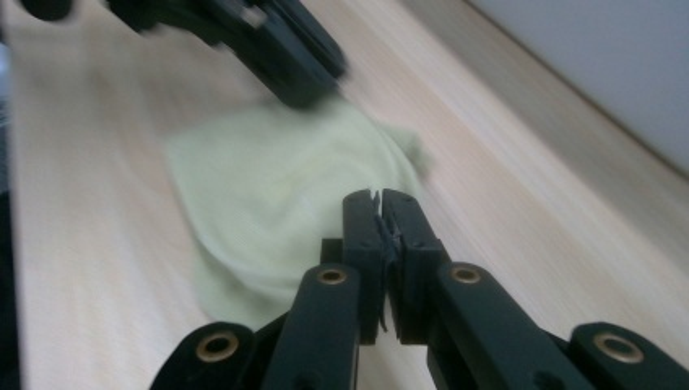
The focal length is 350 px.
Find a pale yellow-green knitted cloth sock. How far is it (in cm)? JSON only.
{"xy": [268, 166], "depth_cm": 15.0}
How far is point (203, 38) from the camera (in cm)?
12.1
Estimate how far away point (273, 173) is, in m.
0.14
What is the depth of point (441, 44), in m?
0.18
